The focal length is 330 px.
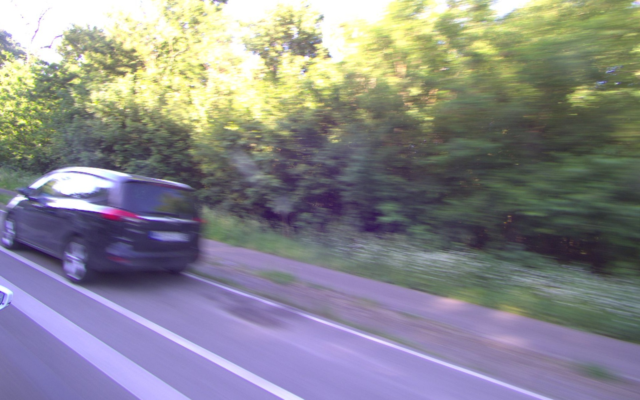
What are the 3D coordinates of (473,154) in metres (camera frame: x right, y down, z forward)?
(3.85, -1.32, 8.31)

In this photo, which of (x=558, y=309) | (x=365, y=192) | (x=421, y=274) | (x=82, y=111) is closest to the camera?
(x=558, y=309)

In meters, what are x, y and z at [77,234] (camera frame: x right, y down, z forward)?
(-3.68, 0.37, 4.96)

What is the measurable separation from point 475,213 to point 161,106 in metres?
18.5

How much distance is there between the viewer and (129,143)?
17.2m

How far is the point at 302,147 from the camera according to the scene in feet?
42.1

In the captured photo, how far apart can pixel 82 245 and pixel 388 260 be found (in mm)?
6694

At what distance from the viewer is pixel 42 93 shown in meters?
20.3

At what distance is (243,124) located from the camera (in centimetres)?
1288

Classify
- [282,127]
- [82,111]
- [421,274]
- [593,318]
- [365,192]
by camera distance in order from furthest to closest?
[82,111] → [282,127] → [365,192] → [421,274] → [593,318]

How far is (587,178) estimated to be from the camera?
7.14 m

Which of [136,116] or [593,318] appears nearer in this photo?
[593,318]

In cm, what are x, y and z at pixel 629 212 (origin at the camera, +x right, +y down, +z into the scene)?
(596, 6, 637)

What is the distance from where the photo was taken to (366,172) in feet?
29.0

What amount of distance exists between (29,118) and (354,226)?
98.2 feet

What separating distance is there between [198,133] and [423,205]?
12.1 m

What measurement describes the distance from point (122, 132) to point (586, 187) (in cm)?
1874

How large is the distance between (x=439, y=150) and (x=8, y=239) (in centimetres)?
1011

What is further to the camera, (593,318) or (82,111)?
(82,111)

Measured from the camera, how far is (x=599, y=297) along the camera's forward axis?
21.6 feet

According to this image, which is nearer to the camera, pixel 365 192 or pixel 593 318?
pixel 593 318

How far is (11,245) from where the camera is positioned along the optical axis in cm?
600

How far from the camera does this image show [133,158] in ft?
55.4
